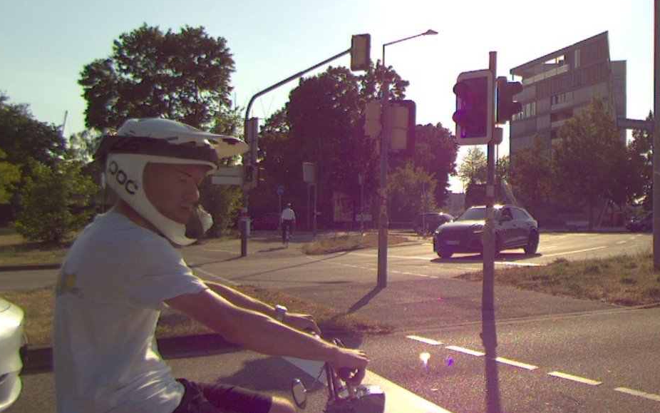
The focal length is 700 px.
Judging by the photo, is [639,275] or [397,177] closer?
[639,275]

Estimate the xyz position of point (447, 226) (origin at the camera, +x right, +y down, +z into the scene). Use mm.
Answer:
(3676, 591, 21559)

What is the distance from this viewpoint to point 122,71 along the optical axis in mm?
79424

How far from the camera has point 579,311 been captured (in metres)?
8.71

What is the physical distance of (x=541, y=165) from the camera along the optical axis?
62.9 metres

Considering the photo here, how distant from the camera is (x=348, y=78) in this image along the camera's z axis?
68.3 m

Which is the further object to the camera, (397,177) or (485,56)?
(397,177)

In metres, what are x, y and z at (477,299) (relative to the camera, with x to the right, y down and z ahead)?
(2.09, 1.26, 9.75)

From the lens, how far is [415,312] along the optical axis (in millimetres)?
8887

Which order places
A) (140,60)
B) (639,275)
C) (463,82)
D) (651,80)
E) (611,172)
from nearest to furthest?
(463,82), (639,275), (651,80), (611,172), (140,60)

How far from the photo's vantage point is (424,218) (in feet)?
146

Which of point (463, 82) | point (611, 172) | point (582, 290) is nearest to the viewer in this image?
point (463, 82)

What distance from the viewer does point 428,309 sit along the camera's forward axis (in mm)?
9046

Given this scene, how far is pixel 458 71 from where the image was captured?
9.64 metres

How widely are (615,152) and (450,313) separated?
6434 centimetres

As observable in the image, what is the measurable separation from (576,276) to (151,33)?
6880cm

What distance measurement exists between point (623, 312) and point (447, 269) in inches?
247

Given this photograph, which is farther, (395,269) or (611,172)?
(611,172)

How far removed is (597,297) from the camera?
33.2 feet

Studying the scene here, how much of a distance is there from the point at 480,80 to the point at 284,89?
212 feet

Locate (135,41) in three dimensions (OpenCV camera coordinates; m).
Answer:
(-18.47, -15.50, 72.59)

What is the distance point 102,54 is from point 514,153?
41.1 m

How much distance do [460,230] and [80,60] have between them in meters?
61.7
